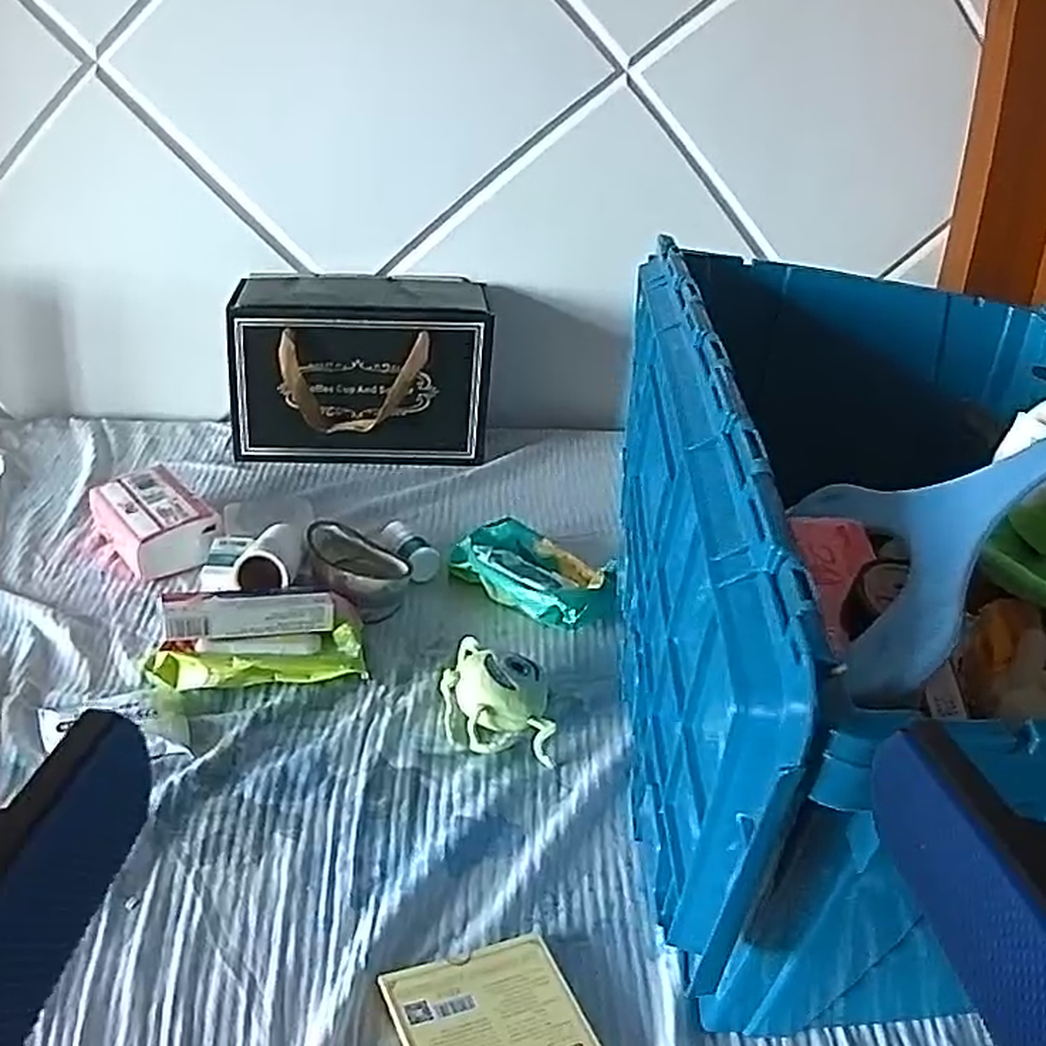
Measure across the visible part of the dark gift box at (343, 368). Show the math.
True size ~ 27.2 cm
Opposite edges: (231, 366), (488, 371)
Apparent size = sqrt((488 - 231)**2 + (371 - 366)**2) = 257 px
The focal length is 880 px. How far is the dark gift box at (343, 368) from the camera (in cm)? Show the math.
Depth = focal length * true size / apparent size = 880 * 27.2 / 257 = 93.1 cm
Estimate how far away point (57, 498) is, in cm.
84.6
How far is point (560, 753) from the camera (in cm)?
61.1
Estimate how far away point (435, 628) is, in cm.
72.6
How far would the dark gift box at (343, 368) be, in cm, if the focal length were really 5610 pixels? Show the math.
Depth = focal length * true size / apparent size = 5610 * 27.2 / 257 = 593.7 cm
